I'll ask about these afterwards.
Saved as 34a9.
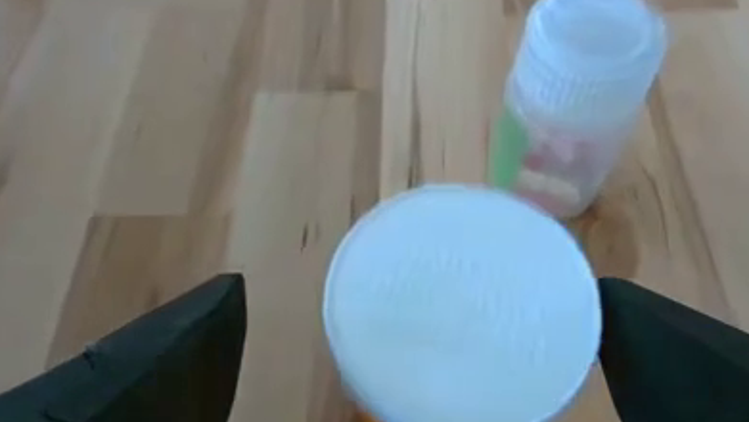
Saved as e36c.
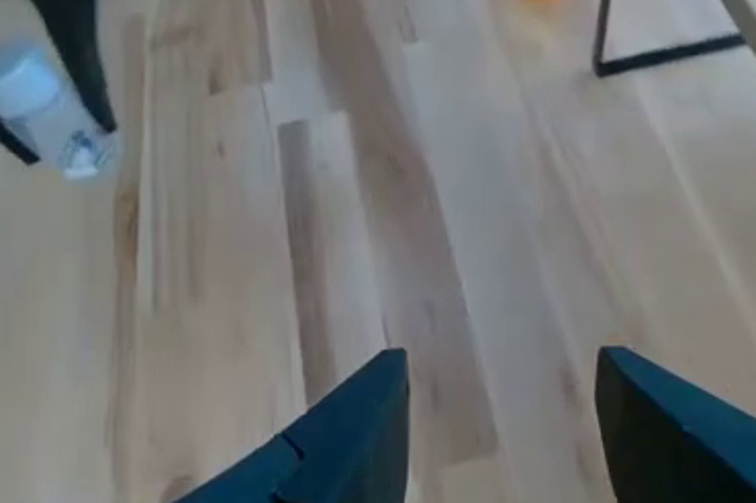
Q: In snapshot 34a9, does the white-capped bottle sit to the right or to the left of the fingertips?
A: Right.
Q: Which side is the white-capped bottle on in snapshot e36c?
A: Left.
